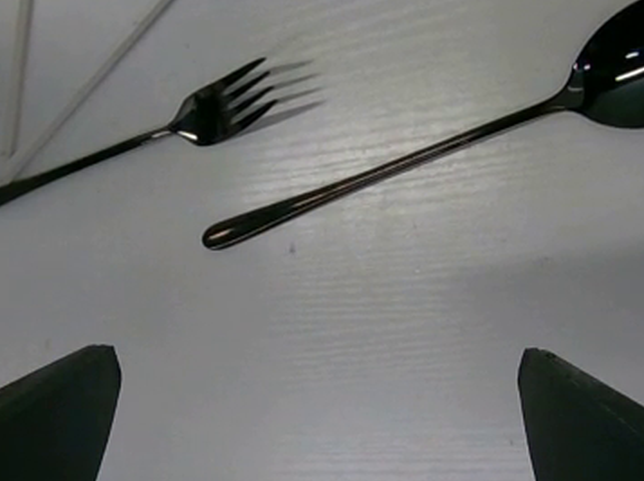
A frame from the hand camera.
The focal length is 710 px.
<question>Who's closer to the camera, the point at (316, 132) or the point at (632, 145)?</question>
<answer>The point at (632, 145)</answer>
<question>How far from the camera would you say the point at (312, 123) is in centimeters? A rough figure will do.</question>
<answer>28 centimetres</answer>
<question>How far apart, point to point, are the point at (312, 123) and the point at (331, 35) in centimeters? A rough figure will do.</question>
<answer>3 centimetres</answer>
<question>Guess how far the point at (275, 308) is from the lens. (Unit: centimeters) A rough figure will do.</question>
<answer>30 centimetres</answer>
